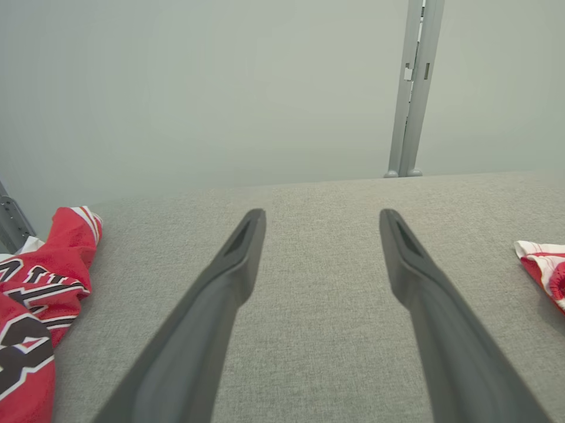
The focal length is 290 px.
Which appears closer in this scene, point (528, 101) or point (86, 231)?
point (86, 231)

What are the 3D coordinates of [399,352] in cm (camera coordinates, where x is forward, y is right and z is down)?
(19.5, 8.2, 9.9)

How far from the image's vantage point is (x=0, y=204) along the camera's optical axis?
76.2cm

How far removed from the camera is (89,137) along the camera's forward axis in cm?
67.9

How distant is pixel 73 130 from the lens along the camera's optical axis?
670 millimetres

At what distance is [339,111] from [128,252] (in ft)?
1.713

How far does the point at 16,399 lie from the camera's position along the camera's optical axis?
17.0cm

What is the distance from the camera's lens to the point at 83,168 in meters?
0.720

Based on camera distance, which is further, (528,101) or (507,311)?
(528,101)

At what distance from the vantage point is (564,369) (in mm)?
171

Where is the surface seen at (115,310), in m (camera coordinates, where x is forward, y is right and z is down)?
(0.253, -0.140, 0.083)

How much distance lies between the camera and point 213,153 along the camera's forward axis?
27.59 inches

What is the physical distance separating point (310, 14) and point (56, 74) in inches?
21.03

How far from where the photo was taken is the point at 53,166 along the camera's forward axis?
0.716 metres

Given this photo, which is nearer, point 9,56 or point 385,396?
point 385,396

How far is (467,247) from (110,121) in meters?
0.727

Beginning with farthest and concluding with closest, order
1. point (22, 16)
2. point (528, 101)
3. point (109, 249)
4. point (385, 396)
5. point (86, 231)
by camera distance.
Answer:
point (528, 101), point (22, 16), point (109, 249), point (86, 231), point (385, 396)

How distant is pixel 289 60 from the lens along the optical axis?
1.941ft

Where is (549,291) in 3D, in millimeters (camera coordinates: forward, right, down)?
(201, 207, 63)

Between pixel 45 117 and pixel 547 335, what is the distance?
0.903 meters

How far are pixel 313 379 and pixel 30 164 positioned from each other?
84.1 centimetres

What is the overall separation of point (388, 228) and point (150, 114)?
681 mm

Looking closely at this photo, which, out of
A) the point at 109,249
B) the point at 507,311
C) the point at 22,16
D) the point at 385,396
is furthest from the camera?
the point at 22,16
